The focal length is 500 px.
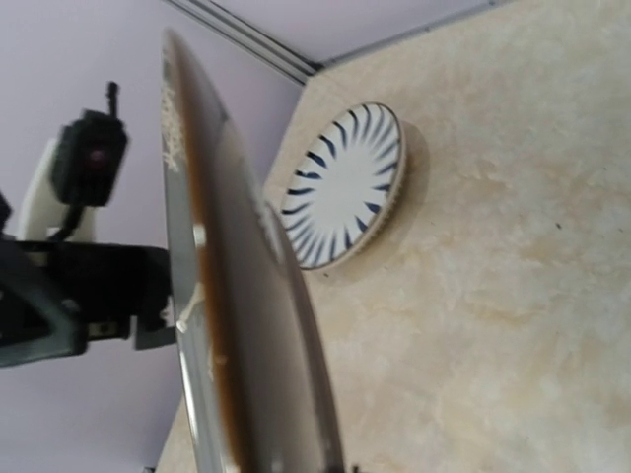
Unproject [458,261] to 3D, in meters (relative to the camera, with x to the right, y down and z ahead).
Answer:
(0.125, 0.021, 0.415)

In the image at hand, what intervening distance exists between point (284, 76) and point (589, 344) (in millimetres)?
711

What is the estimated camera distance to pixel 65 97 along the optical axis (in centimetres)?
68.4

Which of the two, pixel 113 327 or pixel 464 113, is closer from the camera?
pixel 113 327

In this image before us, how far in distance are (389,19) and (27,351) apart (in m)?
0.611

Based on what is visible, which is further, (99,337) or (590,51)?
(590,51)

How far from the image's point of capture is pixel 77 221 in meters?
0.289

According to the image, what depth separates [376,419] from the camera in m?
0.420

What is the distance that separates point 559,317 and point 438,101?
0.286 metres

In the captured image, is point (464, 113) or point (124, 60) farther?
point (124, 60)

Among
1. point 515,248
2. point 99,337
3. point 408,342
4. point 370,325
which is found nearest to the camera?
point 99,337

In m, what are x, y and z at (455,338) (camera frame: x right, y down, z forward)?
(0.115, 0.081, 0.387)

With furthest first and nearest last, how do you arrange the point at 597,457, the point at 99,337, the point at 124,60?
the point at 124,60
the point at 99,337
the point at 597,457

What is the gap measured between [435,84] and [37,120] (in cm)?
54.9

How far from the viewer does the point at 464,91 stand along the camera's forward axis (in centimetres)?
49.0

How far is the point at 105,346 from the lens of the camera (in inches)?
28.66

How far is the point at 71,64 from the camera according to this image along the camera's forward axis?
68.6 cm

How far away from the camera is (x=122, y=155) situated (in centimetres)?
28.5

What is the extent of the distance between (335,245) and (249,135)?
393mm

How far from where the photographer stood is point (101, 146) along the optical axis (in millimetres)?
271

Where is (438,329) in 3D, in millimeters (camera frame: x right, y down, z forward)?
(105, 77, 405)

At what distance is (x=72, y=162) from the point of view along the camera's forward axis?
263mm

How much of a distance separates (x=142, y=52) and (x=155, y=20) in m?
0.060
